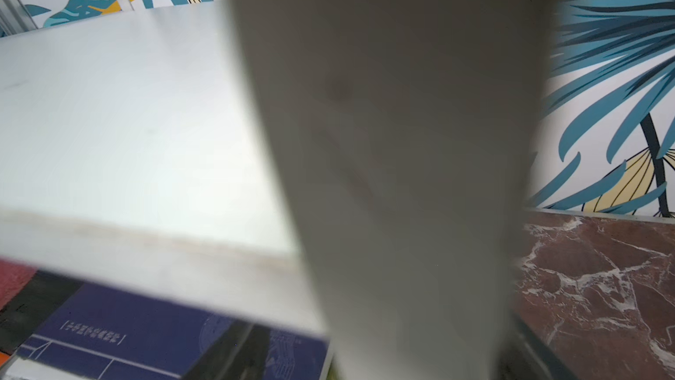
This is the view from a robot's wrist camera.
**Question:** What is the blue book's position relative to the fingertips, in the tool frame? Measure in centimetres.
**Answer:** 14.2 centimetres to the left; 8.1 centimetres down; 4.1 centimetres forward.

